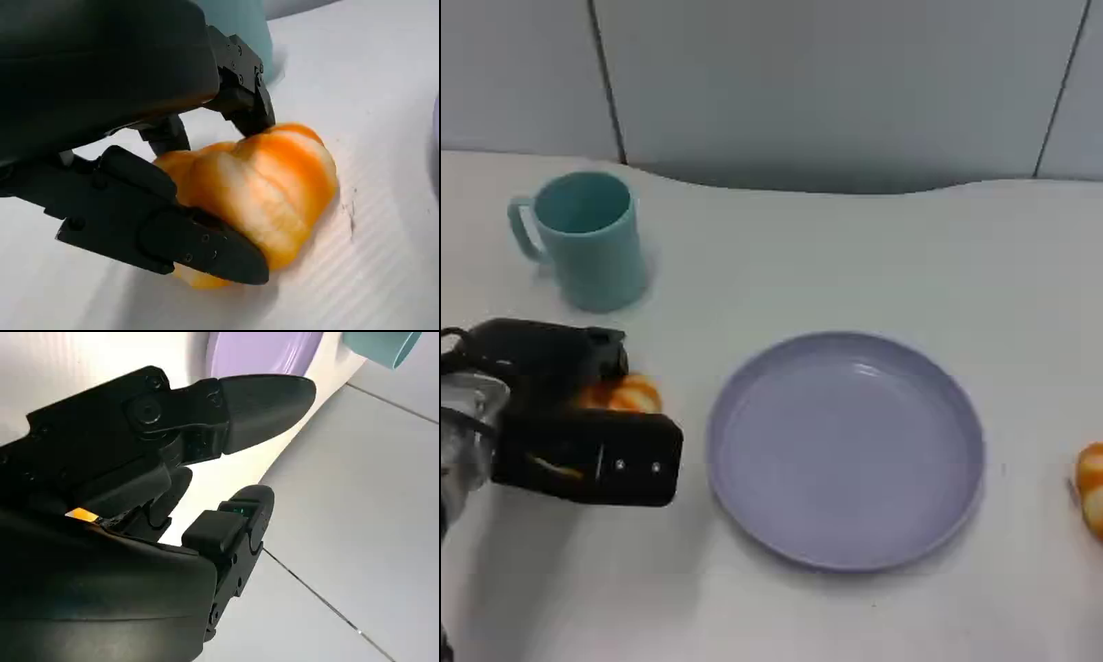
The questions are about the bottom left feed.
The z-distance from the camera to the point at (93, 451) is 6.4 centimeters.
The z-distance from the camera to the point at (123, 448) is 6.5 centimeters.
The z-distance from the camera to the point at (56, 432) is 6.3 centimeters.
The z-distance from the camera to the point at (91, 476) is 6.4 centimeters.
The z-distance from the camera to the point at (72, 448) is 6.3 centimeters.
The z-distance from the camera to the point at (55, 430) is 6.3 centimeters.
